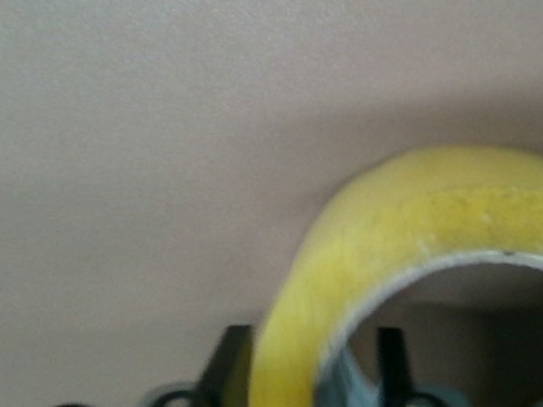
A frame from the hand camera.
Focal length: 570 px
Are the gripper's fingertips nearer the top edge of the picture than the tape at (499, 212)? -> No
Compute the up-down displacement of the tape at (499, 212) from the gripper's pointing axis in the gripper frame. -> Up 5.2 centimeters
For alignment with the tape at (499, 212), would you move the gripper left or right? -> Right
